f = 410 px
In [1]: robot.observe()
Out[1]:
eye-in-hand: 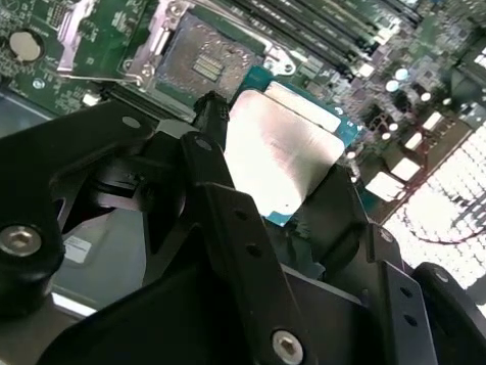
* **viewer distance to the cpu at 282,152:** 6.2 in
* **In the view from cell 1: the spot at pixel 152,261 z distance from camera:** 4.1 in
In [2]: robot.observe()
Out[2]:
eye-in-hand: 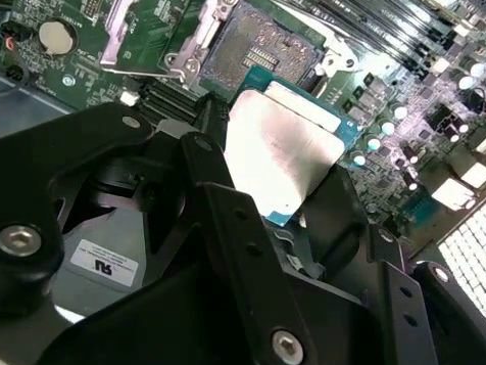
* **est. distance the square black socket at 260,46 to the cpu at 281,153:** 4.5 in
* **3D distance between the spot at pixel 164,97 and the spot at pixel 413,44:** 6.2 in
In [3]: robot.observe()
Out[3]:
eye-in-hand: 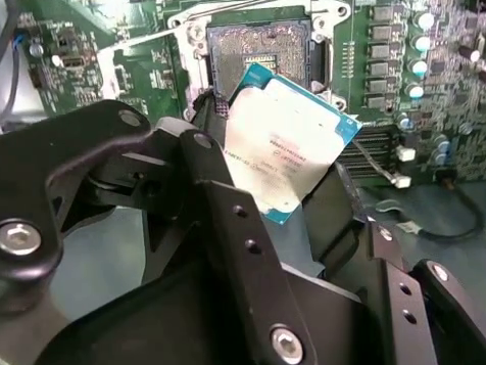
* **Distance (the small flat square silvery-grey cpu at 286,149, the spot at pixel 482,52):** 6.4 in
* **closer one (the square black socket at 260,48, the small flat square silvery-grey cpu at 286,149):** the small flat square silvery-grey cpu
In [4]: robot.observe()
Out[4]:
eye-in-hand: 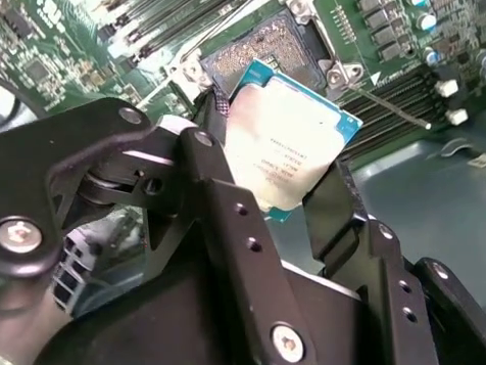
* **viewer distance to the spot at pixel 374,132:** 10.2 in
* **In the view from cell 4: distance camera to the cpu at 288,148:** 5.9 in
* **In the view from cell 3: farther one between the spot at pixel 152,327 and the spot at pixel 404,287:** the spot at pixel 404,287
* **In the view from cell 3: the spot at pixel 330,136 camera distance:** 5.8 in
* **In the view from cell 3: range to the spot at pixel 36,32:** 9.3 in
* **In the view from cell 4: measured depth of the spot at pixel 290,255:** 10.4 in
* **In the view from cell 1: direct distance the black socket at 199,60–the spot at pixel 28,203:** 8.7 in
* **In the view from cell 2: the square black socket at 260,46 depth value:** 9.5 in
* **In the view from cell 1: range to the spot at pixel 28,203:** 2.8 in
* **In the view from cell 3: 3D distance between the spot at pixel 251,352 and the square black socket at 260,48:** 8.0 in
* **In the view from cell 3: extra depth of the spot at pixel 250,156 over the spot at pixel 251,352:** 3.6 in
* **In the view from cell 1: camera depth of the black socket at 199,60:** 10.8 in
